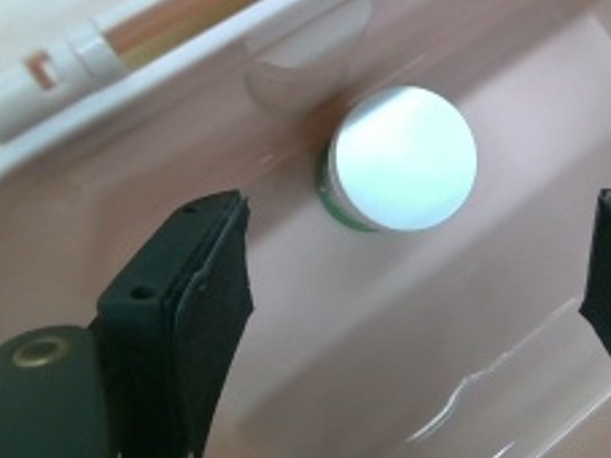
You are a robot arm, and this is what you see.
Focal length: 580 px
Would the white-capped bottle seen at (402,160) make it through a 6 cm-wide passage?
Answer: Yes
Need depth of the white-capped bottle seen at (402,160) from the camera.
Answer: Its depth is about 0.158 m.
